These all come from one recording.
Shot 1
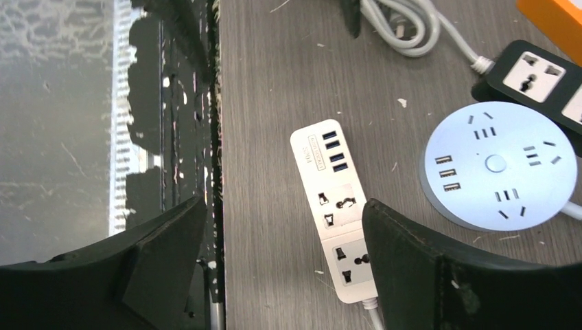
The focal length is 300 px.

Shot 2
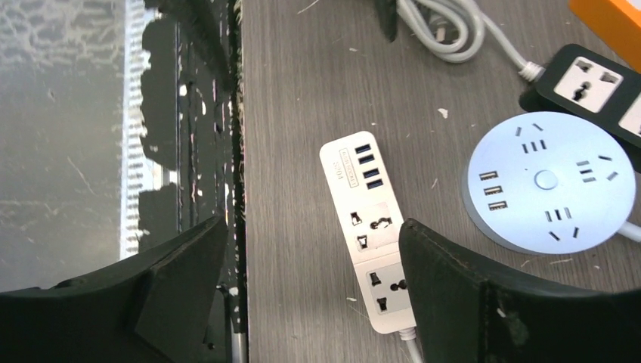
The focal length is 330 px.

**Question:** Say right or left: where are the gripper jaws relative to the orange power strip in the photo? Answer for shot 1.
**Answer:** Left.

